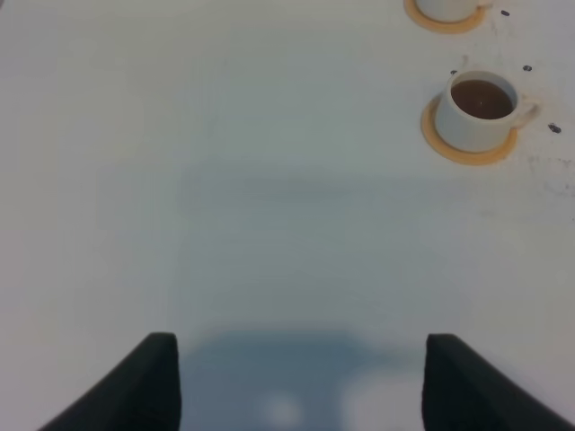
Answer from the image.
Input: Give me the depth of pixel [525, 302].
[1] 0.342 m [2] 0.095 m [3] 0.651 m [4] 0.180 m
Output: 1
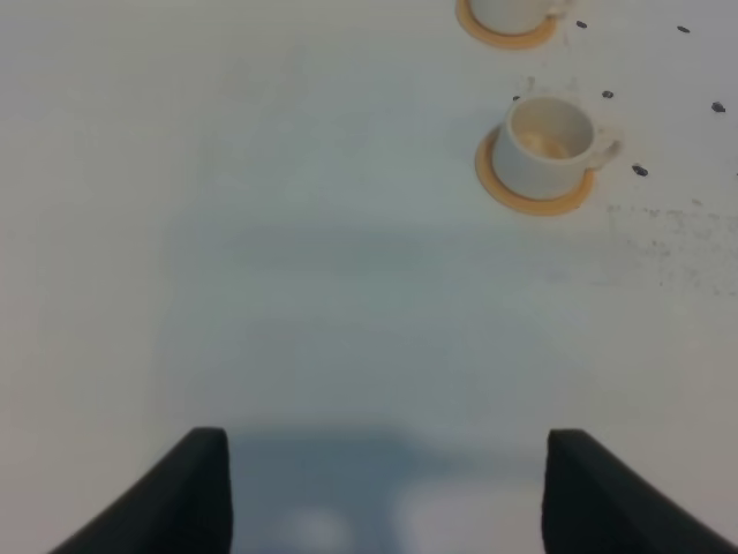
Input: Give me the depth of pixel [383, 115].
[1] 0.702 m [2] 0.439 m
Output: 2
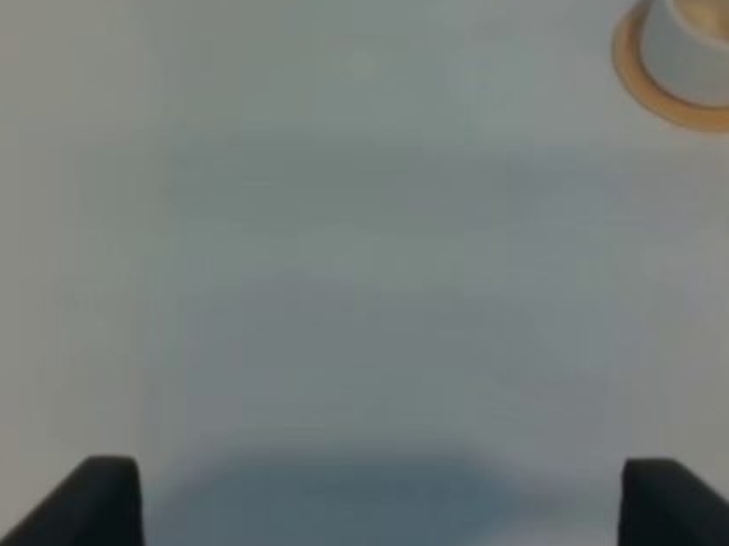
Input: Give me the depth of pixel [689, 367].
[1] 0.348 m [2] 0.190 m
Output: 1
